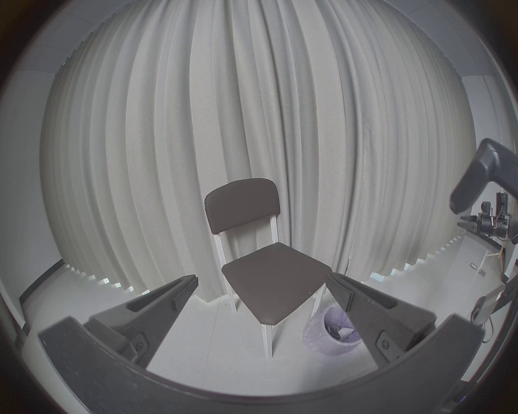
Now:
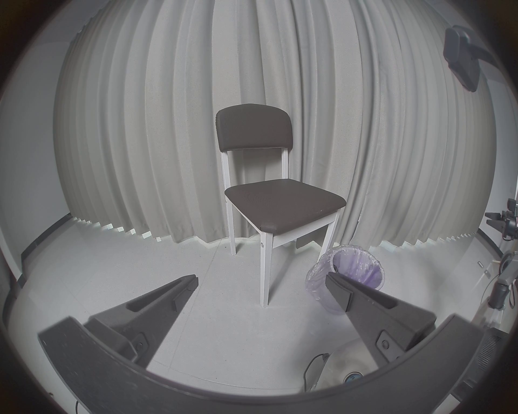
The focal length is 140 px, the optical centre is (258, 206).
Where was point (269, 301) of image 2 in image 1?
[273, 354]
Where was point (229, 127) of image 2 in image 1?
[219, 211]
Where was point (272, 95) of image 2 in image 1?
[256, 160]
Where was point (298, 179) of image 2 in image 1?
[287, 240]
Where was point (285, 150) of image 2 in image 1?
[273, 216]
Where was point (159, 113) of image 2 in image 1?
[144, 186]
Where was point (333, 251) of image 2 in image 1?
[324, 310]
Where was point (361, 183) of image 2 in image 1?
[347, 238]
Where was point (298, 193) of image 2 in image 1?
[289, 270]
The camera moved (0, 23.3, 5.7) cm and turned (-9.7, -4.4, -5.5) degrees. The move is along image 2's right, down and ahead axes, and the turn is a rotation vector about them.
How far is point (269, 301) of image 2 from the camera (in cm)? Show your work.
Same point in image 1: (273, 354)
Lens distortion: too large to triangulate
Depth by eye ≈ 55.8 cm
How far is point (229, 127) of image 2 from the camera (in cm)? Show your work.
Same point in image 1: (219, 211)
Lens distortion: too large to triangulate
Depth by eye ≈ 52.3 cm
